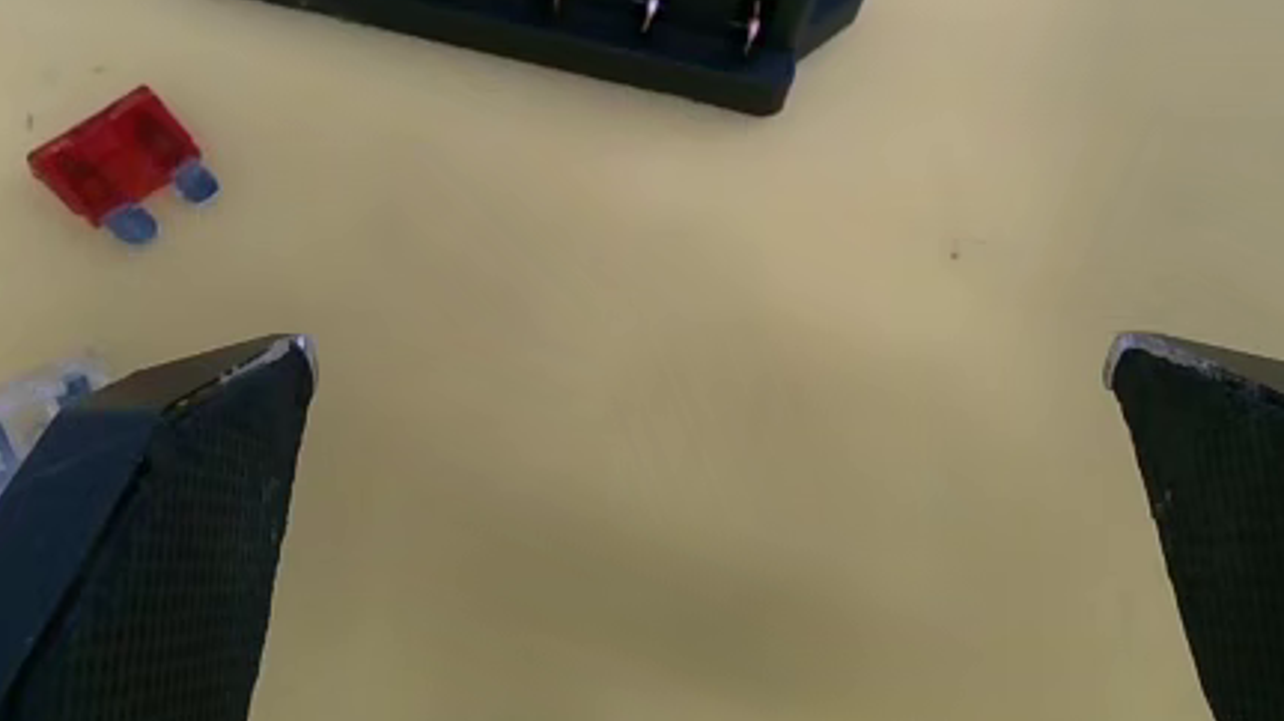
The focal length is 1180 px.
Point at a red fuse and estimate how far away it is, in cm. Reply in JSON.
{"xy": [132, 150], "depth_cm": 16.6}
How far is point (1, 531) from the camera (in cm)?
6.5
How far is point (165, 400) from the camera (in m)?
0.077
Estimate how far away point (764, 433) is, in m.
0.158
